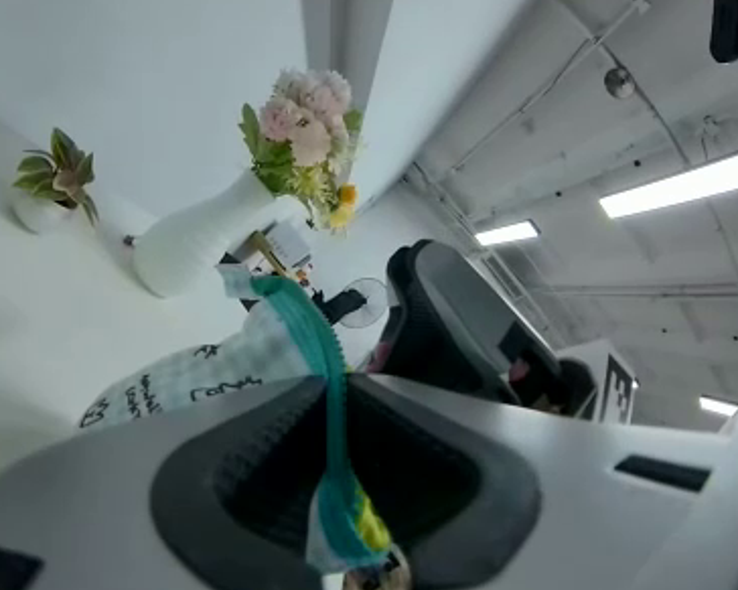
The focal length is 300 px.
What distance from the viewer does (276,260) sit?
211.4 centimetres

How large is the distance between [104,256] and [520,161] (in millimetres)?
3773

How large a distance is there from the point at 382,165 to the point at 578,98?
5.838 ft

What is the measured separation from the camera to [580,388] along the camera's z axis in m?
0.15

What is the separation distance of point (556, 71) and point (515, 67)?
376 millimetres

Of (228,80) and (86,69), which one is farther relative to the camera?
(228,80)

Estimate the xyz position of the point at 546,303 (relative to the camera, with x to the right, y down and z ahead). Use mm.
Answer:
(3031, 224, 5016)

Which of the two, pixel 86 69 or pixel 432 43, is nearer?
pixel 86 69

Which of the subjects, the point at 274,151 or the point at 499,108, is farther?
the point at 499,108

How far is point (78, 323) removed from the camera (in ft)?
0.65

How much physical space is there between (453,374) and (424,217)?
5.38 m

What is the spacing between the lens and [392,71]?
0.91 m

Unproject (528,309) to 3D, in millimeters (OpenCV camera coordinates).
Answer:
(2710, 310, 5078)

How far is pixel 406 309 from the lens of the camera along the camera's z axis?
16.7cm

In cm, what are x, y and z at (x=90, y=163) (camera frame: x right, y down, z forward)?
(-26.6, -11.4, 20.4)

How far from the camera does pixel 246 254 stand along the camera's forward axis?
7.352 feet

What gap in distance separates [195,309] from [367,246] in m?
4.75

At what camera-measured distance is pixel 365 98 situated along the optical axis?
38.61 inches

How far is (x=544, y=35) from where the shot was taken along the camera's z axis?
1.53 m

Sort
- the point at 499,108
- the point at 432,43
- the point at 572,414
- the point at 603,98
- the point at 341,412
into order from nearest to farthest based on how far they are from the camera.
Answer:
1. the point at 341,412
2. the point at 572,414
3. the point at 432,43
4. the point at 603,98
5. the point at 499,108

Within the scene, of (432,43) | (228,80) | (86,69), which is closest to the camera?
(86,69)

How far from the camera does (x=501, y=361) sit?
6.03 inches

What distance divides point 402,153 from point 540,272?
3175mm
